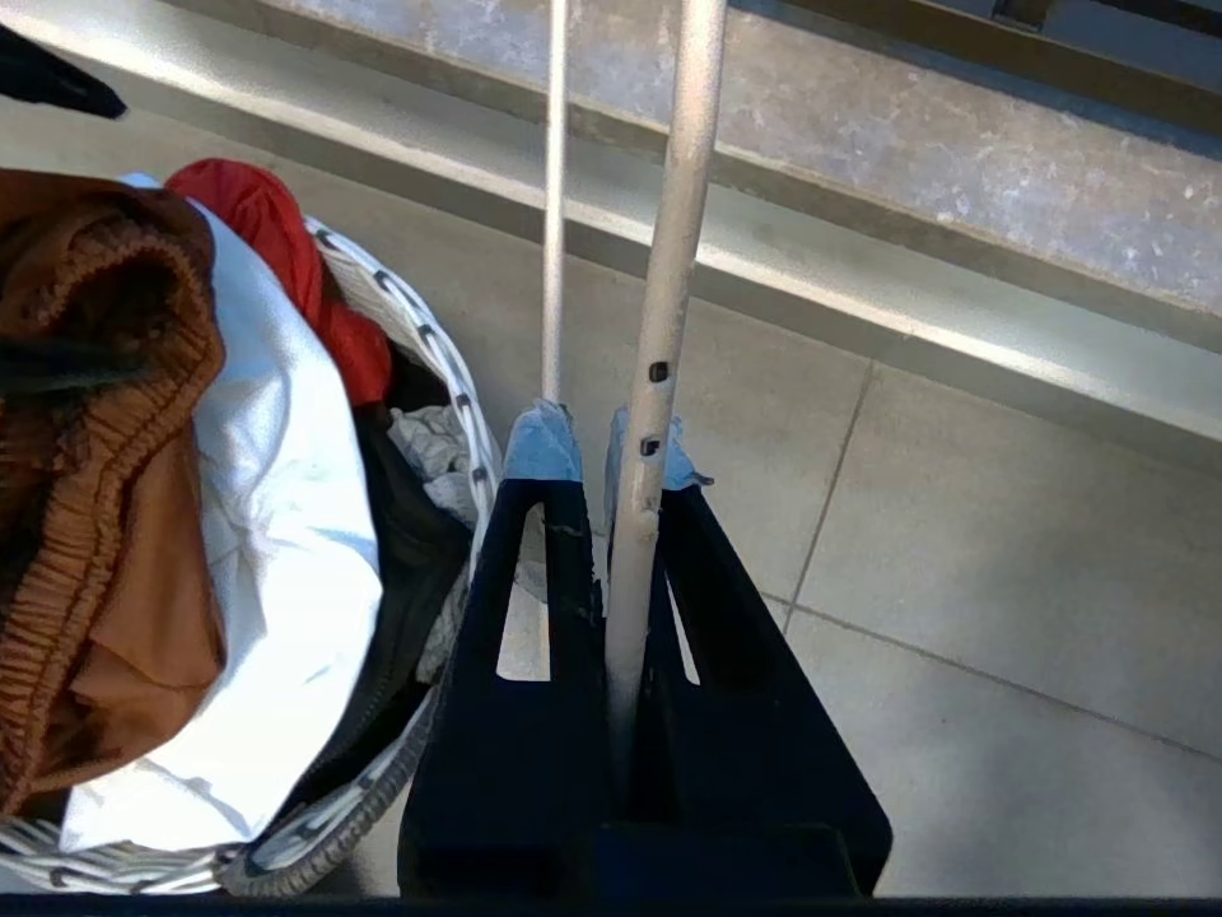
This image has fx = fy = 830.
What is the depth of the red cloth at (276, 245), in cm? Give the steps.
True size ≈ 15.4 cm
Endpoints: (202, 159), (393, 381)
Size in the image = √((393 - 202)² + (381 - 159)²) = 293 px
Depth = focal length × true size / size in the image = 830 × 15.4 / 293 = 43.6 cm
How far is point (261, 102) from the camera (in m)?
0.71
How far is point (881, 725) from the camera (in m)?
0.71
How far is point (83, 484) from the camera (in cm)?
32.1
